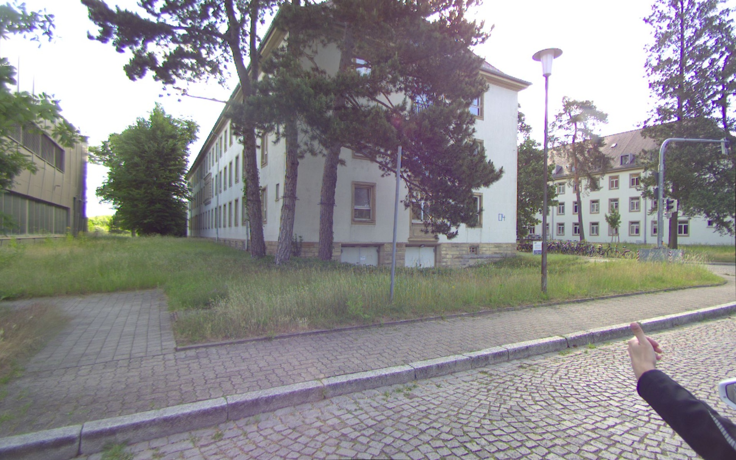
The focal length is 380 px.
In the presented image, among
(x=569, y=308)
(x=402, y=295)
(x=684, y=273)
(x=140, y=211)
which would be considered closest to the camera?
(x=402, y=295)

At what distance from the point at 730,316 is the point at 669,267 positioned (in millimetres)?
5586

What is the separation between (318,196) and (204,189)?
129ft

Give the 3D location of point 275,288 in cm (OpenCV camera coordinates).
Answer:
(-190, 107, 753)

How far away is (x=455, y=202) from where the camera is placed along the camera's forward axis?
14.9 meters

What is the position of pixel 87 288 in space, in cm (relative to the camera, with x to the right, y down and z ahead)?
(-671, 126, 893)

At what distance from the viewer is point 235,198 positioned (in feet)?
104

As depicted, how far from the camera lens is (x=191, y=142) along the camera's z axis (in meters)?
52.3

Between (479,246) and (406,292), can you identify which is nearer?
(406,292)

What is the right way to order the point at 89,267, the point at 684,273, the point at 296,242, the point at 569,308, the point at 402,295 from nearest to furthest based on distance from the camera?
the point at 402,295
the point at 569,308
the point at 89,267
the point at 684,273
the point at 296,242

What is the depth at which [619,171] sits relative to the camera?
58.4 m

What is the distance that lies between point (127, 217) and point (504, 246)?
1644 inches

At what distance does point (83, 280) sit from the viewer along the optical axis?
9039 mm

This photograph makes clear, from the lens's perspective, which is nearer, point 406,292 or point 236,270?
point 406,292

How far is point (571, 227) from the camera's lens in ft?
214

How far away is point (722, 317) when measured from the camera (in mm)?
7697

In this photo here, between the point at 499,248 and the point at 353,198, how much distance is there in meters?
10.8

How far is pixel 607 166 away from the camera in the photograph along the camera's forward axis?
59.3 meters

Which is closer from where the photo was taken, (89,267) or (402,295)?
(402,295)

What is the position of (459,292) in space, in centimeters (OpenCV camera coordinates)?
(182, 118, 775)

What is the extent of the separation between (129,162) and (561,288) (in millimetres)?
49532

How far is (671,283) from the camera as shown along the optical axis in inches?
435

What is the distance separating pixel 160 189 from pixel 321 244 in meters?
35.7
